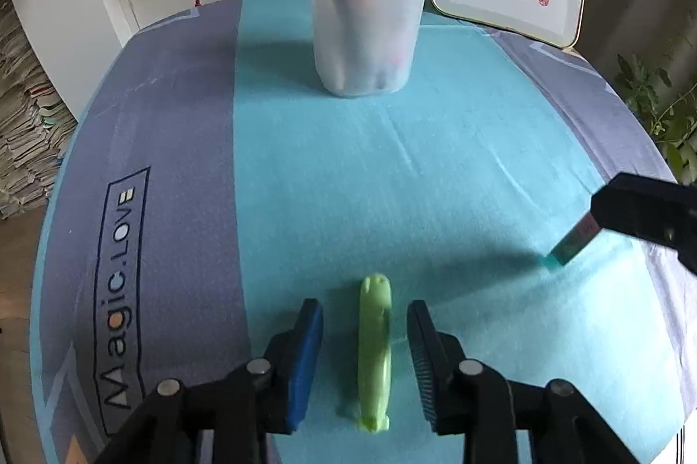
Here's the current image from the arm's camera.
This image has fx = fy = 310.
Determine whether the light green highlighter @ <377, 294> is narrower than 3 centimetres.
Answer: Yes.
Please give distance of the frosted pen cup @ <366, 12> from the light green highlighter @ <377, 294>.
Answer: That's roughly 14.7 centimetres.
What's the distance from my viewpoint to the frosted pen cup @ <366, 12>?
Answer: Around 13.7 centimetres.
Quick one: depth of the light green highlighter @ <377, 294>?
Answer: The depth is 12.6 centimetres.
